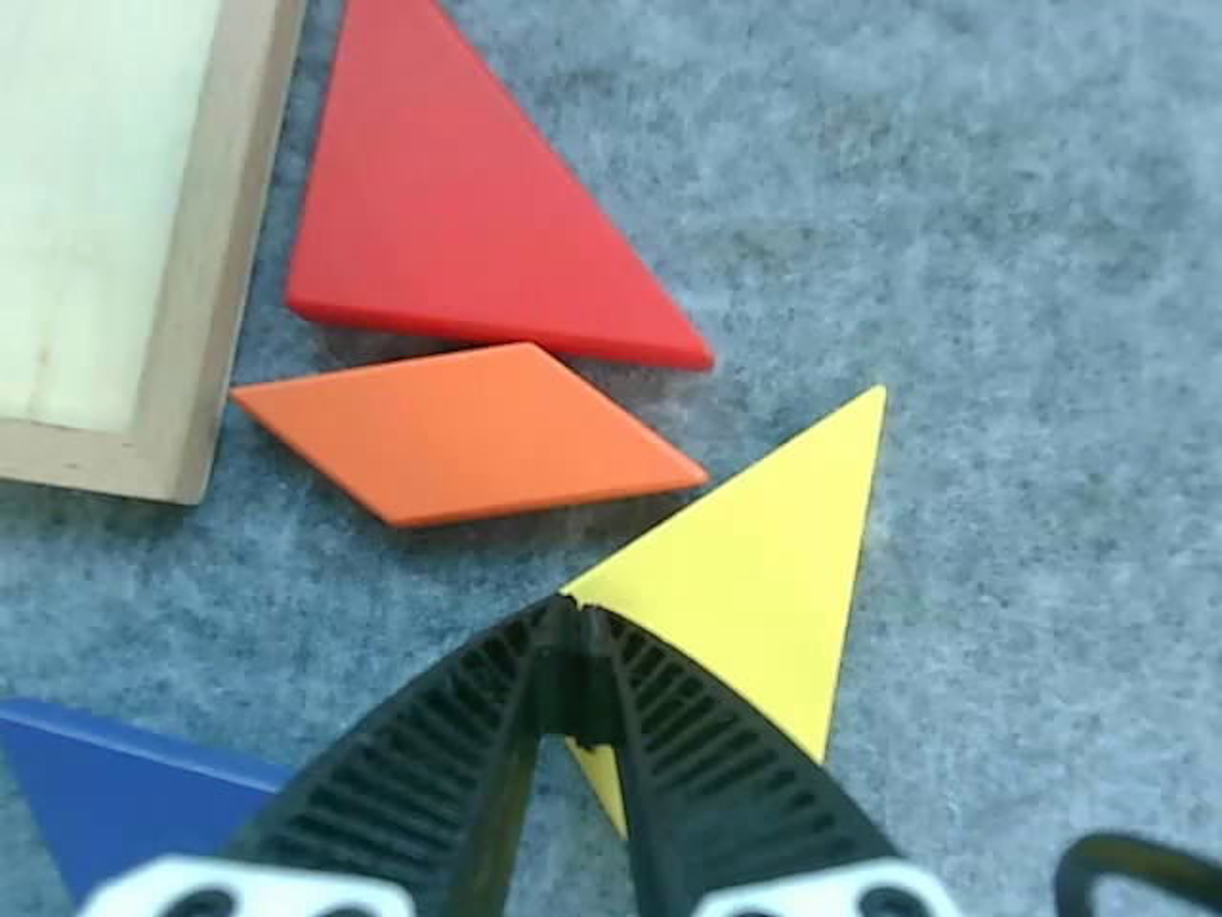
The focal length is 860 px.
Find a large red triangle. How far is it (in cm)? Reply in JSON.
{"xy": [461, 213], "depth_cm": 13.4}
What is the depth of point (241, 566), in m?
0.138
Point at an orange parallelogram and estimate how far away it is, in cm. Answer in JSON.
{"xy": [468, 430], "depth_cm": 13.0}
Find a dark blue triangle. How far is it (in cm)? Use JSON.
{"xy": [115, 791], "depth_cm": 12.5}
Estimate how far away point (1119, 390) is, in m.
0.138
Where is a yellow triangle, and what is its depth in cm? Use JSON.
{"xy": [764, 554], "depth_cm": 12.7}
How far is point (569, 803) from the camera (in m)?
0.132
